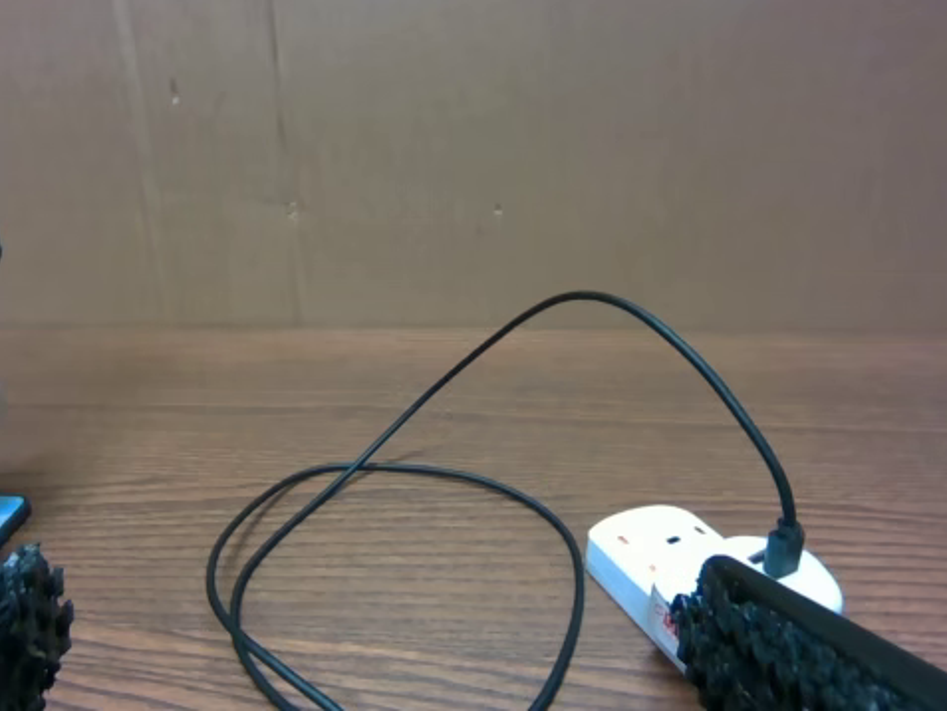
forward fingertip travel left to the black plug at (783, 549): 12.5 cm
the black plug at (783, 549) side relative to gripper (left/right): right
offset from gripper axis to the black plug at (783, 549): right 15.6 cm, down 10.4 cm
